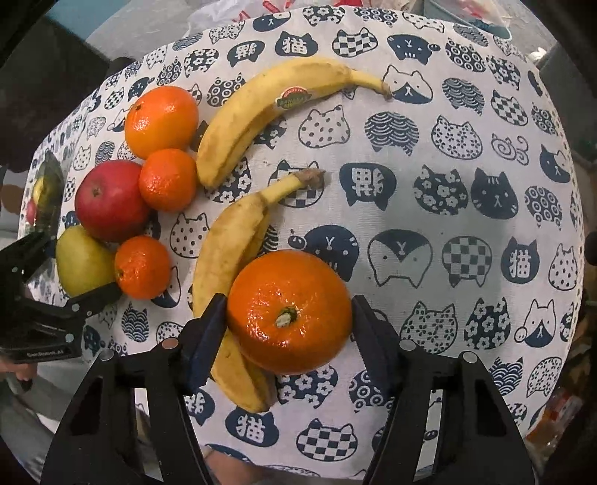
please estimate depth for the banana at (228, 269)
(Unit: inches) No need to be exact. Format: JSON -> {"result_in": 5}
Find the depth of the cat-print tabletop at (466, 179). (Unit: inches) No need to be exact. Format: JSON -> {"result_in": 5}
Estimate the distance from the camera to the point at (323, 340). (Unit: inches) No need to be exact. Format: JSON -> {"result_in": 4}
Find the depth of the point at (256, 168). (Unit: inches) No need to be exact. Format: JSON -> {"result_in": 6}
